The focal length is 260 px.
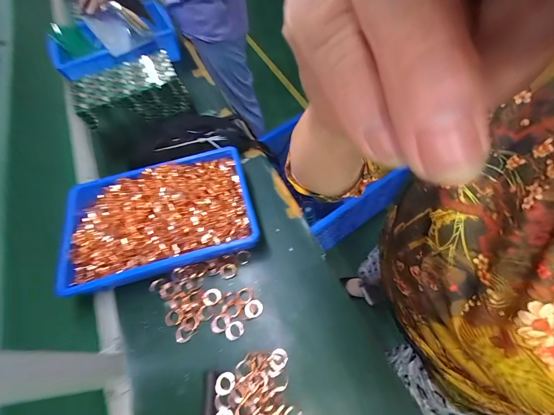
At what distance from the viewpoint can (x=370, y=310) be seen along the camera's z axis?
105.0cm

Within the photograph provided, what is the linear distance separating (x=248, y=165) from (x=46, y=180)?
748 millimetres

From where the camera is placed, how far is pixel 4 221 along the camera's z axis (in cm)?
84.0

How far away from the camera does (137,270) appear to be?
0.469 metres

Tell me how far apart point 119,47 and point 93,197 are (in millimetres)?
458

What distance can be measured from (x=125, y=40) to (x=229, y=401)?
90.0 cm

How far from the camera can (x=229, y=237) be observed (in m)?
0.485

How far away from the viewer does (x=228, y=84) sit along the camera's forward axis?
1.022 metres

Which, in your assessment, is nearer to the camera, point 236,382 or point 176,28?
point 236,382

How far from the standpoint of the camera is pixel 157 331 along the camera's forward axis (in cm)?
47.2

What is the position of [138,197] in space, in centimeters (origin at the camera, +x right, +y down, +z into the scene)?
(-27.1, -2.0, 51.6)

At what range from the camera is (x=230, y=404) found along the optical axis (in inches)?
16.05

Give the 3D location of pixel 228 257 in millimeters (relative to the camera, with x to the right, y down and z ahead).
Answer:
(-96, 100, 526)

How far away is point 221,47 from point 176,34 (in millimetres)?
161

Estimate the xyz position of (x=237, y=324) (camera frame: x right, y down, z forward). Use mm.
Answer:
(-69, 206, 464)

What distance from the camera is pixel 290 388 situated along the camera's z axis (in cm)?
41.5

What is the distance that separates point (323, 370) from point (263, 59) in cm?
173.8

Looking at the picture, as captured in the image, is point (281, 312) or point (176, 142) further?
point (176, 142)

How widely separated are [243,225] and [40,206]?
2.794ft

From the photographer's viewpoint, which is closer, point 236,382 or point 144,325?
point 236,382

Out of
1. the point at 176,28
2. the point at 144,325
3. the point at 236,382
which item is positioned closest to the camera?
the point at 236,382

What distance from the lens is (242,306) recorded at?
1.566ft

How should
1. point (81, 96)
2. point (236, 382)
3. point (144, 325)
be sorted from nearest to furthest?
point (236, 382)
point (144, 325)
point (81, 96)
